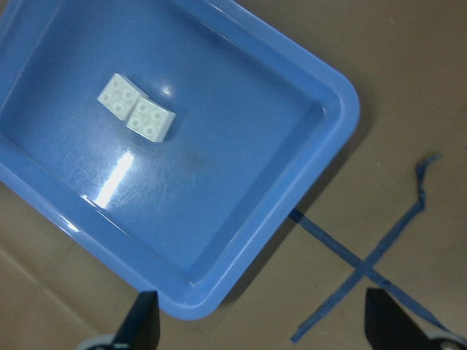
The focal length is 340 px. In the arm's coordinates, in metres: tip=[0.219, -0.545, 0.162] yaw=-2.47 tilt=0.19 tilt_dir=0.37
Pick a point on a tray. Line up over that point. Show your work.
Tray: pixel (177, 213)
Where the gripper would land: (280, 230)
Error right in the picture: about -0.102 m
Error up in the picture: about 0.015 m
Picture right, in the arm's axes = (cos(yaw), sin(yaw)) = (cos(-2.47), sin(-2.47)) = (-0.783, -0.622)
Picture up, in the arm's axes = (-sin(yaw), cos(yaw)) = (0.622, -0.783)
Move = error right * picture right + error up * picture up = -0.102 * (-0.783, -0.622) + 0.015 * (0.622, -0.783) = (0.089, 0.052) m
Goal = tip + move = (0.219, -0.545) + (0.089, 0.052) = (0.308, -0.493) m
Distance to move = sqrt(0.089^2 + 0.052^2) = 0.103 m
Lined up to begin with (within 0.02 m)? 0.103 >= 0.02, so no
